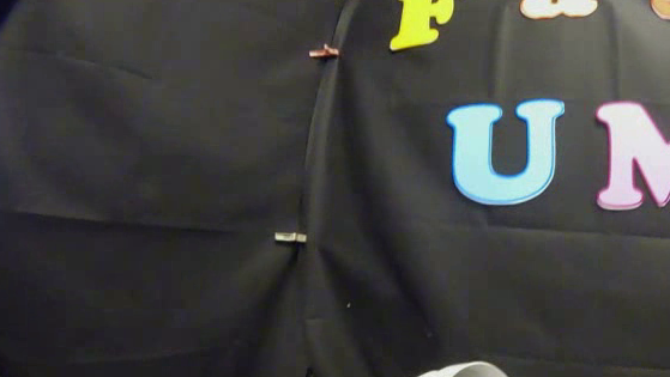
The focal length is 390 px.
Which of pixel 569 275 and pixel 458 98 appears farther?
pixel 458 98

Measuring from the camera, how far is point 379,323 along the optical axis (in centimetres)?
108.1

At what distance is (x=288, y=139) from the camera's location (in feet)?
4.329

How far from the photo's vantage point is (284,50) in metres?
1.369

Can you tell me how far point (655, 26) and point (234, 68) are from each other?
127.2cm

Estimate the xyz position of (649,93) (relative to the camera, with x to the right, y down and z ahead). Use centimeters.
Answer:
(74.7, -31.7, 73.8)

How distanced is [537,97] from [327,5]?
108.2cm

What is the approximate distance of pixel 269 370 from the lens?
43.87 inches

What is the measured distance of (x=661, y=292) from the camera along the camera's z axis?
1.988 ft

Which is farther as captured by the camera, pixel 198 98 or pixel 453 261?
pixel 198 98

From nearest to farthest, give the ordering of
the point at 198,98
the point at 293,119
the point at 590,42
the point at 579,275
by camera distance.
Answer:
the point at 579,275 < the point at 590,42 < the point at 198,98 < the point at 293,119

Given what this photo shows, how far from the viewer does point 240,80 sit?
4.001 feet

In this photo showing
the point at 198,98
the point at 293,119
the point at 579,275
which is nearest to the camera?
the point at 579,275

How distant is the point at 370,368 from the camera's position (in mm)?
1090

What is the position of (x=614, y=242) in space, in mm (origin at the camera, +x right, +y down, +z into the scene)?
(617, 132, 709)

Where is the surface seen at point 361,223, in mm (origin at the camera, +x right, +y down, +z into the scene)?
(80, 119, 1195)

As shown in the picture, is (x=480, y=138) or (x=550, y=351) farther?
(x=480, y=138)

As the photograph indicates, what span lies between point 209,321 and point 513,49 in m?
1.258

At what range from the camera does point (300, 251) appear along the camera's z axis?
127.0cm

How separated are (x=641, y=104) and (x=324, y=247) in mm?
1039

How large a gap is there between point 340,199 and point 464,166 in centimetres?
41.6

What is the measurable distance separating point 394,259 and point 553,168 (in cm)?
51.7

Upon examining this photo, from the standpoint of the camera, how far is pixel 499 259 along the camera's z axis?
886mm
